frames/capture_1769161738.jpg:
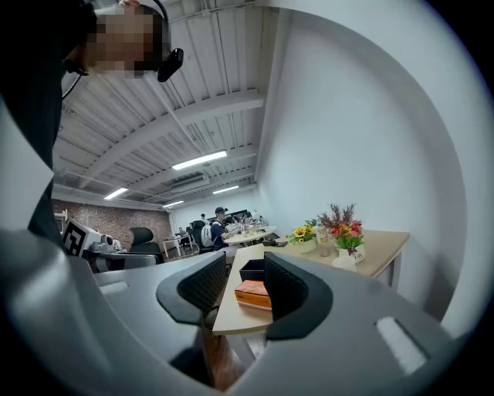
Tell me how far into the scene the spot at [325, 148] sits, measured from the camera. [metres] 0.9
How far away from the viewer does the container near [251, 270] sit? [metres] 0.5
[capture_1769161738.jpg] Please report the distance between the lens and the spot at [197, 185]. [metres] 4.4
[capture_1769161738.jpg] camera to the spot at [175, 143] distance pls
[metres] 2.4
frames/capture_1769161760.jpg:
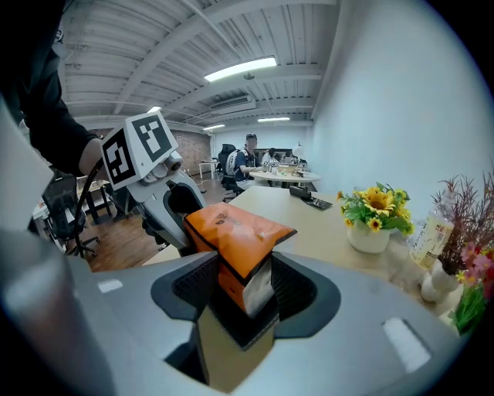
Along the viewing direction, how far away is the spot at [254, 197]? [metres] 0.7
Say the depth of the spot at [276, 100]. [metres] 3.4
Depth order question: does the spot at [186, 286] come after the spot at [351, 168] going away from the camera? No.
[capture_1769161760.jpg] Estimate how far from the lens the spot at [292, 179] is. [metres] 1.2
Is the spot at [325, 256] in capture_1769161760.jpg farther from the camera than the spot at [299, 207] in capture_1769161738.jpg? No.
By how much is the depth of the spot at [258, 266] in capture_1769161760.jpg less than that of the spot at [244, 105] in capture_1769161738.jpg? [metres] 1.5
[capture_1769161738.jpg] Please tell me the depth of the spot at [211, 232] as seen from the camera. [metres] 2.2
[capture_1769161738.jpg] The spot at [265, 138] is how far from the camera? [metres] 2.5
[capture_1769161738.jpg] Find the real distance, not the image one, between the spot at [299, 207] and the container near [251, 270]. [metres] 1.5
